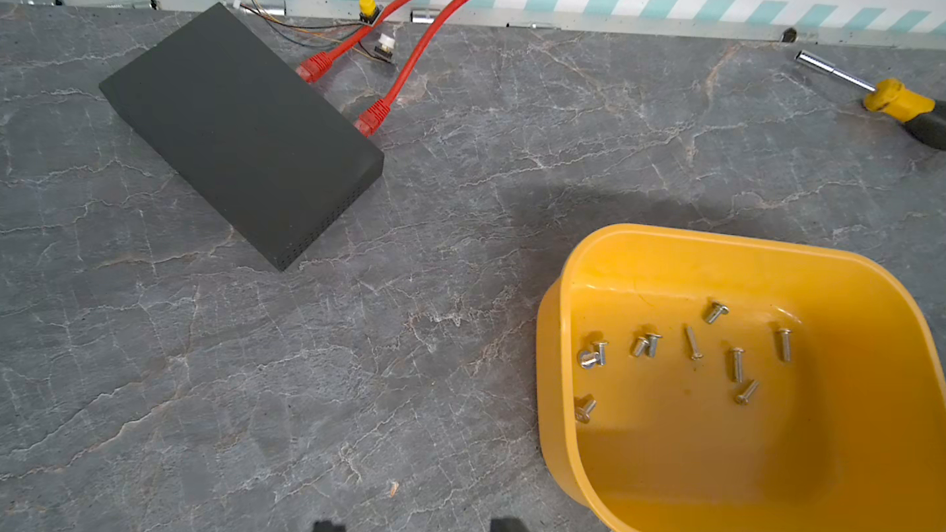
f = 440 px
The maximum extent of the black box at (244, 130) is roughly 16.0 centimeters.
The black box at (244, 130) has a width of 10.0 centimeters.
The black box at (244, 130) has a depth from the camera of 28.5 centimeters.
